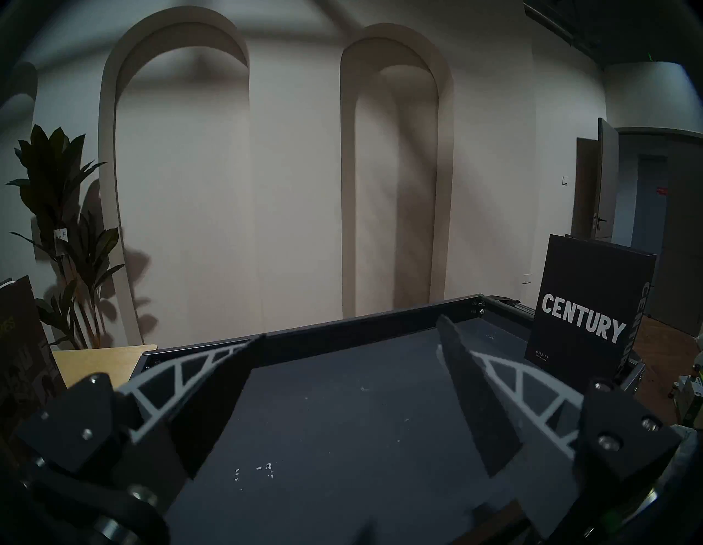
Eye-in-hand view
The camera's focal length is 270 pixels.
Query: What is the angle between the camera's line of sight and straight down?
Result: 74 deg
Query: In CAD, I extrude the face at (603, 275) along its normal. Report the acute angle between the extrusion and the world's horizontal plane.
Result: 4 deg
